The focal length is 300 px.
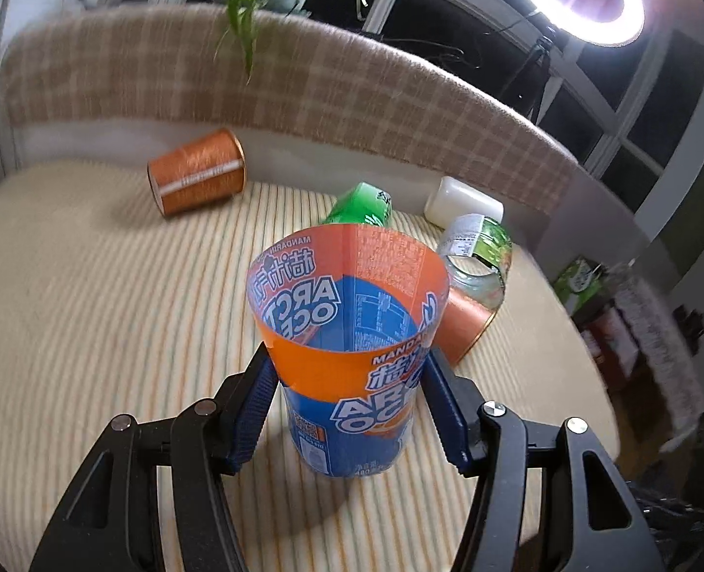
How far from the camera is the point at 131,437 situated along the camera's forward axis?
0.189ft

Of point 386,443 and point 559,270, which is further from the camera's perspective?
point 559,270

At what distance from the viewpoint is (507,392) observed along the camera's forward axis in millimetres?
253

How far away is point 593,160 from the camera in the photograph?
1522 millimetres

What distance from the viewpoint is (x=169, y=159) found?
217mm

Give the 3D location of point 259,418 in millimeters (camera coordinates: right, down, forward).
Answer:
(-30, 44, 90)

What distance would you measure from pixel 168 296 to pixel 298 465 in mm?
150

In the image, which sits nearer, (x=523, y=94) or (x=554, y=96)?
(x=523, y=94)

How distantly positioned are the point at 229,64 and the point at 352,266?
27.2 cm

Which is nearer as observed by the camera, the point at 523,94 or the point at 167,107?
the point at 167,107

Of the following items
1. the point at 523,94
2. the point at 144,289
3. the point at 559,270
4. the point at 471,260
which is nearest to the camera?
the point at 144,289

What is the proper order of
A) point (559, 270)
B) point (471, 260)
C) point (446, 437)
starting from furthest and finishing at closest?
1. point (559, 270)
2. point (471, 260)
3. point (446, 437)

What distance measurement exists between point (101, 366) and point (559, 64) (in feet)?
5.944

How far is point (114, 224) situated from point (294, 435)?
9.61 inches

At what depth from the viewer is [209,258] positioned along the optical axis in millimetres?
232

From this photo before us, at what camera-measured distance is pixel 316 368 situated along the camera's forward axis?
0.277 feet

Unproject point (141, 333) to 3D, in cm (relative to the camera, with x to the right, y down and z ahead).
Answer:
(-14.4, 3.4, 16.8)

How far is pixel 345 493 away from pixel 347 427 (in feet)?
0.290

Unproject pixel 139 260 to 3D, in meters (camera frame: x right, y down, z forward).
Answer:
(-0.174, -0.019, 0.202)

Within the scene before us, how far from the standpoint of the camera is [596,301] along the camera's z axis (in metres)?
0.667

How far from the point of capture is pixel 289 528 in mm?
127

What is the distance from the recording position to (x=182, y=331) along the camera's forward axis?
0.601 feet

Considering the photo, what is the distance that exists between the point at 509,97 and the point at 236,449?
1.971 ft
